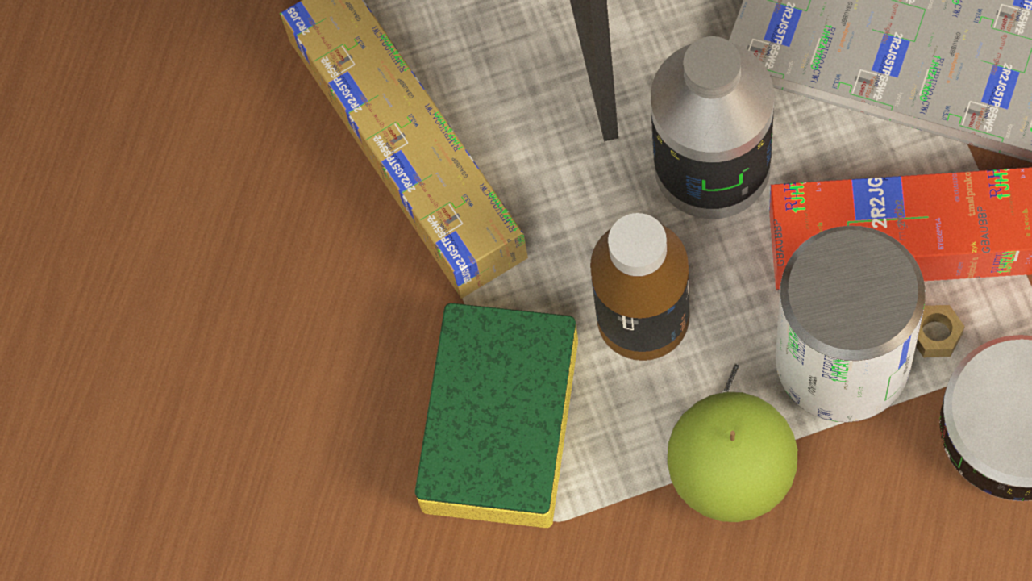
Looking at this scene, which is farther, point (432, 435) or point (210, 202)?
point (210, 202)

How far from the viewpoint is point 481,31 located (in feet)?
4.836

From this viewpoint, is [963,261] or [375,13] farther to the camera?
[375,13]

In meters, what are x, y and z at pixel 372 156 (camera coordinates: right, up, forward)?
(-0.082, 0.076, 1.426)

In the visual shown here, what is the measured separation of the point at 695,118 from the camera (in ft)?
4.351

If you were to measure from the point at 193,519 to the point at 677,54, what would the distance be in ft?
1.203

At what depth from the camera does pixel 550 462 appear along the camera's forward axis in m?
1.341

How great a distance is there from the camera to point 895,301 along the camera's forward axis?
4.196 ft

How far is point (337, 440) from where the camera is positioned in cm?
139.1

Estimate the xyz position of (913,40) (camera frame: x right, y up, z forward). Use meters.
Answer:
(0.227, 0.143, 1.435)

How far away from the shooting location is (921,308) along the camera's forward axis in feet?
4.198

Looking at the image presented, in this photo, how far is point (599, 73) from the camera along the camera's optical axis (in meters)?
1.254

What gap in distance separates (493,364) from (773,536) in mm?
178

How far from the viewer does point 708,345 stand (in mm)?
1394

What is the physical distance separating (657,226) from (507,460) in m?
0.153

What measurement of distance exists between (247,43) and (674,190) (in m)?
0.275
